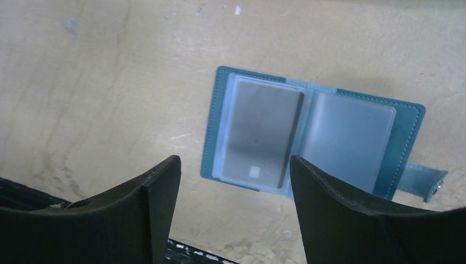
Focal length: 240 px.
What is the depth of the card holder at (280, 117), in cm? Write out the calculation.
Real span ≈ 17.0 cm
Edges: (208, 122), (407, 160)
Span in pixels = √((407 - 208)² + (160 - 122)²) = 203 px
Depth = focal length × real span / span in pixels = 240 × 17.0 / 203 = 20.1 cm
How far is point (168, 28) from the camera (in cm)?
20.2
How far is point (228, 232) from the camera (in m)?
0.24
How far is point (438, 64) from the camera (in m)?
0.18
